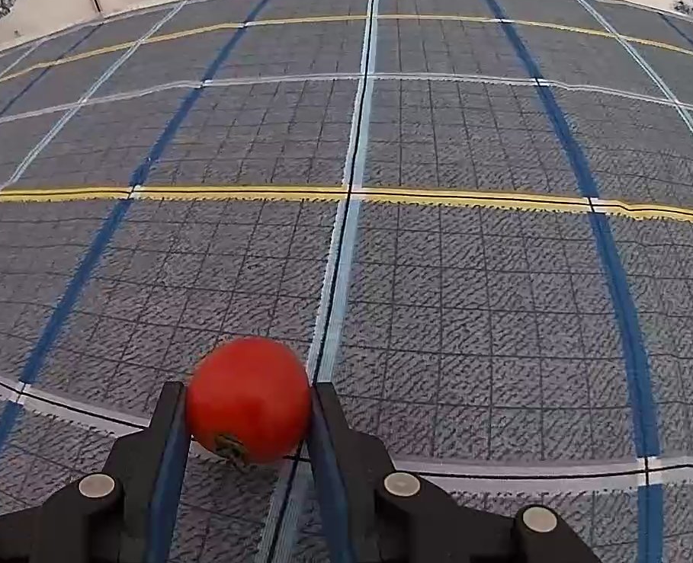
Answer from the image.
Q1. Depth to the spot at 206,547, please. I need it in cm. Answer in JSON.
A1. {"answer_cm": 10.6}

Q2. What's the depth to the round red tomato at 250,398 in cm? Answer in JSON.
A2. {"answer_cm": 10.0}

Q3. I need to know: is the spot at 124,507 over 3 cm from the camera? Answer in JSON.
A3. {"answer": true}

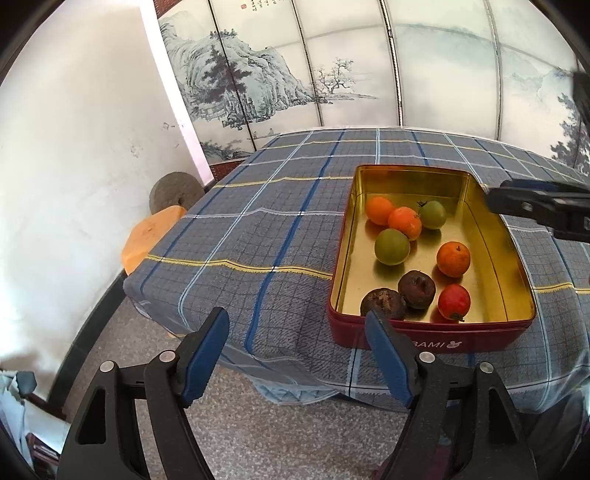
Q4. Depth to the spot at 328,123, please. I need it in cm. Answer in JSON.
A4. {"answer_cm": 112.1}

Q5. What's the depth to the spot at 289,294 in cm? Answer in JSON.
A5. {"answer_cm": 21.8}

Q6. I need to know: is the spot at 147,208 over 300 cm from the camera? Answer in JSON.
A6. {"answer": false}

